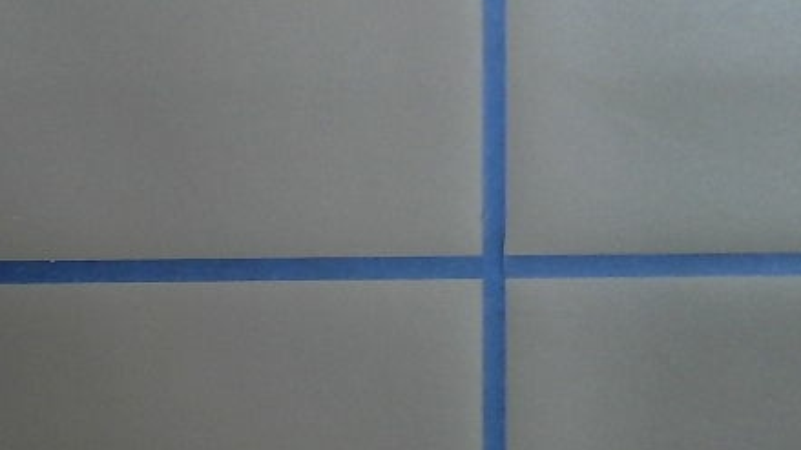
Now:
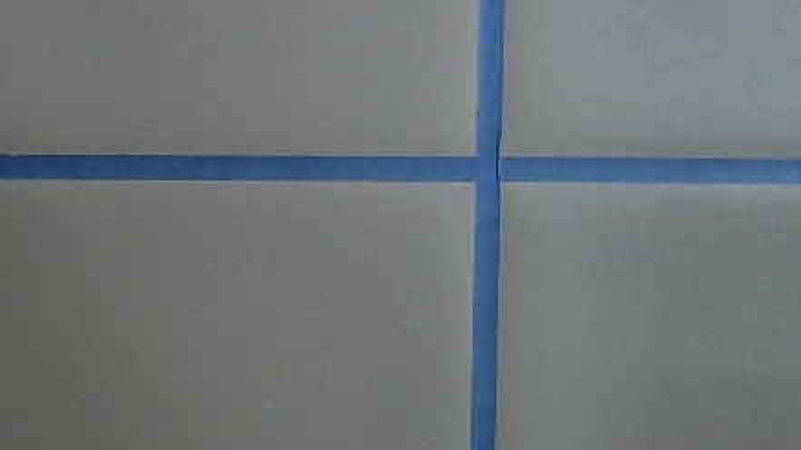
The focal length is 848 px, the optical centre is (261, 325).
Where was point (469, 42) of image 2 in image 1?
[473, 151]
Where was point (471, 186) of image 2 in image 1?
[478, 283]
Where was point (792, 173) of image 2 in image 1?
[777, 266]
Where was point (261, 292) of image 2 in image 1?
[284, 384]
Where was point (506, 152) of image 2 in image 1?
[509, 251]
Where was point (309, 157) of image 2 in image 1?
[326, 258]
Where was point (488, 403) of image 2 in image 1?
out of view
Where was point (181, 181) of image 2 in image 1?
[207, 282]
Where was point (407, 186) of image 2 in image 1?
[418, 284]
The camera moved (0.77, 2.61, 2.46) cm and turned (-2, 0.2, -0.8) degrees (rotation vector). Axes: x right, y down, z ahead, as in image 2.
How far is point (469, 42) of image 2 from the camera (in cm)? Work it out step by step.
Match in image 1: (473, 151)
Lens distortion: small
Corrected for the turn = (473, 151) rotated by (2, -0.2, 0.8) degrees = (474, 123)
Shift in y = 123 - 42 = 81 px
Pixels from centre = 123 - 325 = -202 px
Depth = (focal length * move down - pixels from centre * move ahead) / shift = (848 * 2.61 - (-202) * 2.46) / 81 = (2213.28 - (-496.92)) / 81 = 2710.2 / 81 = 33.5 cm
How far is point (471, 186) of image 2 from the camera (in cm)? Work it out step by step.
Match in image 1: (478, 283)
Lens distortion: small
Corrected for the turn = (478, 283) rotated by (2, -0.2, 0.8) degrees = (476, 256)
Shift in y = 256 - 186 = 70 px
Pixels from centre = 256 - 325 = -69 px
Depth = (focal length * move down - pixels from centre * move ahead) / shift = (848 * 2.61 - (-69) * 2.46) / 70 = (2213.28 - (-169.74)) / 70 = 2383.02 / 70 = 34.0 cm
